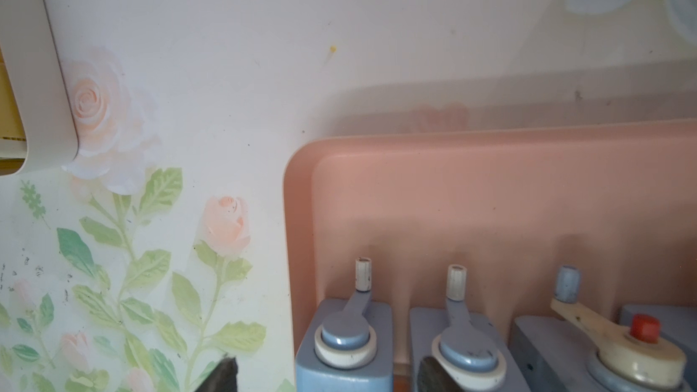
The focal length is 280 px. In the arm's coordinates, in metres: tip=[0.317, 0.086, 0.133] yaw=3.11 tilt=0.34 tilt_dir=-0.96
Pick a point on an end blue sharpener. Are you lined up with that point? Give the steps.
End blue sharpener: pixel (342, 377)
Spot straight below the gripper: (362, 248)
Offset right in the image ≈ -0.002 m
Offset up in the image ≈ -0.040 m
Image right, in the arm's axes = (cos(yaw), sin(yaw)) = (cos(3.11), sin(3.11)) = (-1.000, 0.032)
Image up, in the arm's axes = (-sin(yaw), cos(yaw)) = (-0.032, -1.000)
Move = offset right × image right + offset up × image up = -0.002 × (-1.000, 0.032) + (-0.040) × (-0.032, -1.000) = (0.003, 0.040) m
New position = tip + move = (0.317, 0.086) + (0.003, 0.040) = (0.320, 0.126) m
Length of the move = √(0.003² + 0.040²) = 0.040 m
Lined up (within 0.02 m)? 0.040 ≥ 0.02, so no
